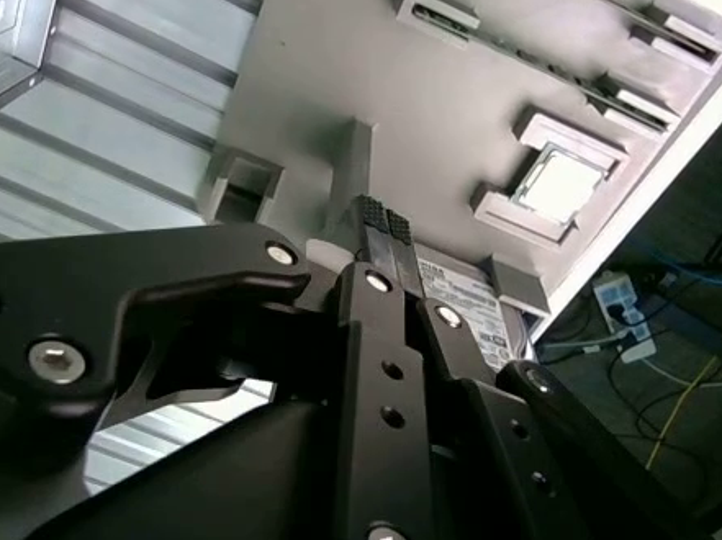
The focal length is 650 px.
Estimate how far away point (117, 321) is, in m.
0.08
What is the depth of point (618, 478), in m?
0.10
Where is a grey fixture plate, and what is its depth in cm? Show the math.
Position in the image: (331, 59)
Edges: (264, 4), (605, 219)
Apparent span = sqrt((605 - 264)**2 + (219 - 4)**2) = 403 px
Real span ~ 21.7 cm
Distance from the camera = focal length * real span / apparent span = 650 * 21.7 / 403 = 35.0 cm
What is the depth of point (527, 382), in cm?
11.6
